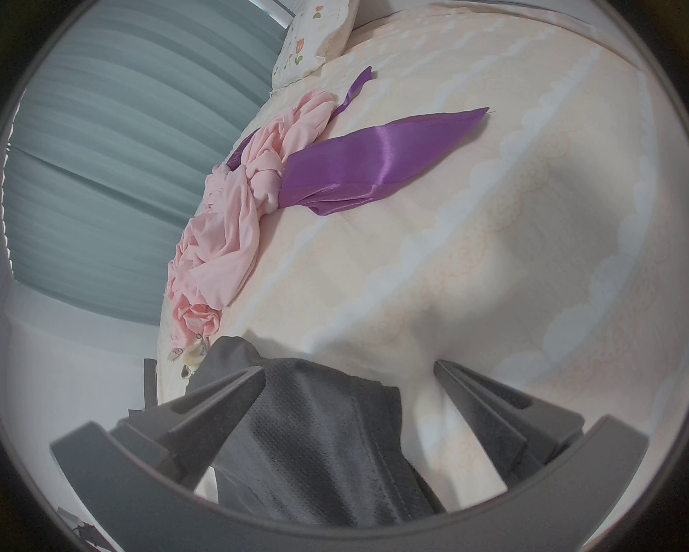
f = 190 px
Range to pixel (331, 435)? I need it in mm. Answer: About 68 mm from the camera.
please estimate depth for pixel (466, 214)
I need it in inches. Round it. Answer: 3 in from the camera.
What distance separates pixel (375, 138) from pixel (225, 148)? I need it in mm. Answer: That's roughly 1495 mm.
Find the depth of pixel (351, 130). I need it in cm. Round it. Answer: It's about 15 cm away.
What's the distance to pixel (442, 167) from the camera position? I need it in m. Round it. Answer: Close to 0.09 m.
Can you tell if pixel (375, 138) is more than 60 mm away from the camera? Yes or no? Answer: yes
